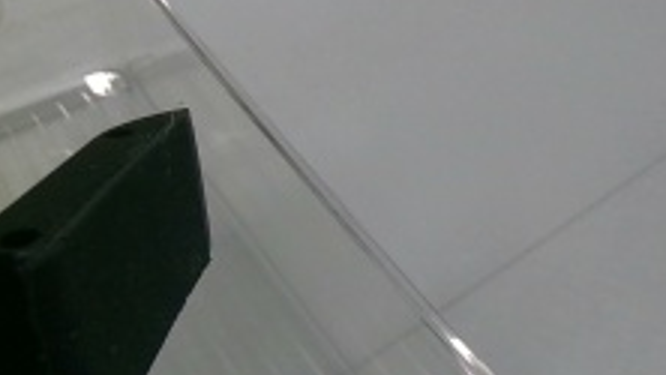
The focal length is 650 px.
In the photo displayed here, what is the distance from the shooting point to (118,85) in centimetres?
28.6

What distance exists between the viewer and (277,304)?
8.26 inches

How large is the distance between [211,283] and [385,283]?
5.6cm

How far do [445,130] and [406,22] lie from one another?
75mm

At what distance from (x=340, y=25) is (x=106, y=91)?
106 millimetres

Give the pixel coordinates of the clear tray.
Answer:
(298, 292)

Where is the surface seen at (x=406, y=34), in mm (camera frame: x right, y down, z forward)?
(36, -72, 306)

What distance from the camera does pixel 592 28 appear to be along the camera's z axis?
12.18 inches

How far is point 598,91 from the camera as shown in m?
0.279

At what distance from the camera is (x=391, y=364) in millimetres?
196

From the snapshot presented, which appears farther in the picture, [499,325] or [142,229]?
[499,325]

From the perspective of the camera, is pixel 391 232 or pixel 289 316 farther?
pixel 391 232

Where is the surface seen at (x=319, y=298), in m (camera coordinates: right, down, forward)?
(-0.003, 0.036, 0.211)

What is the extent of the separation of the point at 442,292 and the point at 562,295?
41mm

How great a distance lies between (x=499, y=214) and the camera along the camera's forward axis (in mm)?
233

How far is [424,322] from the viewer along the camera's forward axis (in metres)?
0.204

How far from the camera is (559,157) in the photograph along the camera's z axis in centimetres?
25.2

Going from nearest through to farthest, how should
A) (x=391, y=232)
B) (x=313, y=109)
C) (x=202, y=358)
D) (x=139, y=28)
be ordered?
(x=202, y=358) < (x=391, y=232) < (x=313, y=109) < (x=139, y=28)
